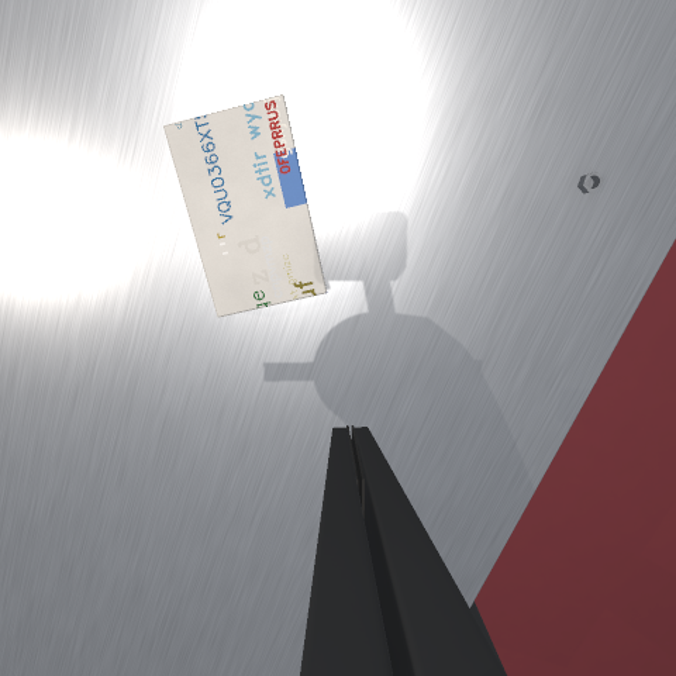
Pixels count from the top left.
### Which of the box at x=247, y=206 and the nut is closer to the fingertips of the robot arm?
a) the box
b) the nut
a) the box

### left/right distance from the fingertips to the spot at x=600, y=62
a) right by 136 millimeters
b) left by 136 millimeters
a) right by 136 millimeters

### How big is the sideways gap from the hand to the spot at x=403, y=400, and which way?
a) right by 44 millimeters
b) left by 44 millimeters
a) right by 44 millimeters

